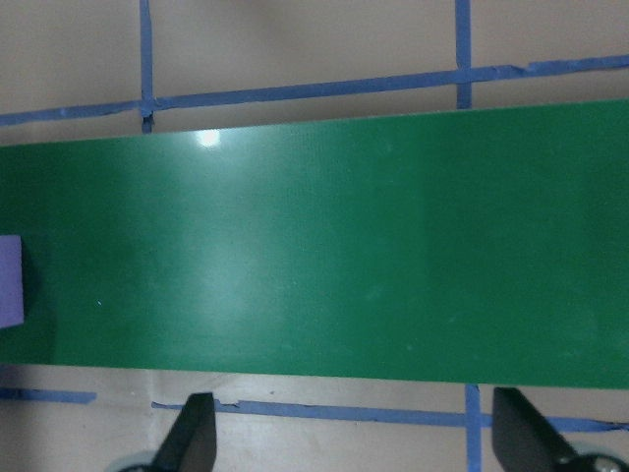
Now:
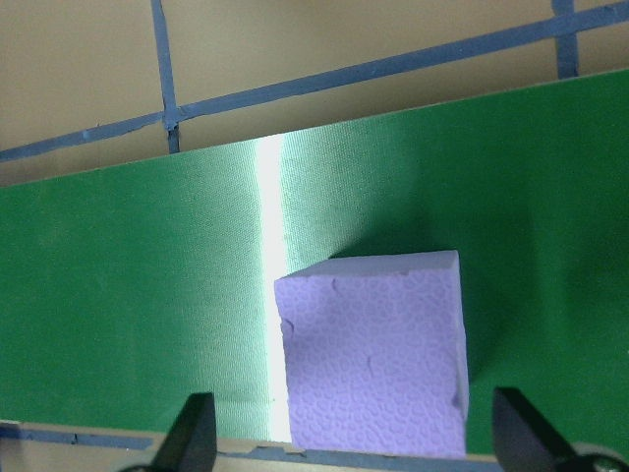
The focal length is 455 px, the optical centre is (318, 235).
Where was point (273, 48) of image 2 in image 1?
[243, 61]
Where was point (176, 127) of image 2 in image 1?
[151, 115]
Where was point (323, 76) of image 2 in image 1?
[283, 89]
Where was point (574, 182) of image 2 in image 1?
[454, 183]
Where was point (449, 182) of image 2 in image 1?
[371, 176]
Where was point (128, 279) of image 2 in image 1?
[103, 235]
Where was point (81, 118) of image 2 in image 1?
[60, 97]
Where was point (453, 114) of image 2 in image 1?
[378, 127]
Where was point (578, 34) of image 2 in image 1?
[472, 84]
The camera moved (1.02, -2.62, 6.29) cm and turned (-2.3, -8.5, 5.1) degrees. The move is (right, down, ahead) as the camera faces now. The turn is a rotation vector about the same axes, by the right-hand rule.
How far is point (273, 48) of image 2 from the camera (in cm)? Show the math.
Same point in image 1: (243, 61)
Lens distortion: small
Corrected for the turn = (243, 61) rotated by (2.3, 8.5, -5.1) degrees = (295, 47)
Shift in x = 295 - 273 = 22 px
Pixels from centre = 295 - 318 = -23 px
Depth = (focal length * move right - pixels from centre * move ahead) / shift = (455 * 1.02 - (-23) * 6.29) / 22 = (464.1 - (-144.67)) / 22 = 608.77 / 22 = 27.7 cm
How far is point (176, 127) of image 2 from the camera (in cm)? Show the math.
Same point in image 1: (151, 115)
Lens distortion: small
Corrected for the turn = (151, 115) rotated by (2.3, 8.5, -5.1) degrees = (212, 113)
Shift in x = 212 - 176 = 36 px
Pixels from centre = 212 - 318 = -106 px
Depth = (focal length * move right - pixels from centre * move ahead) / shift = (455 * 1.02 - (-106) * 6.29) / 36 = (464.1 - (-666.74)) / 36 = 1130.84 / 36 = 31.4 cm
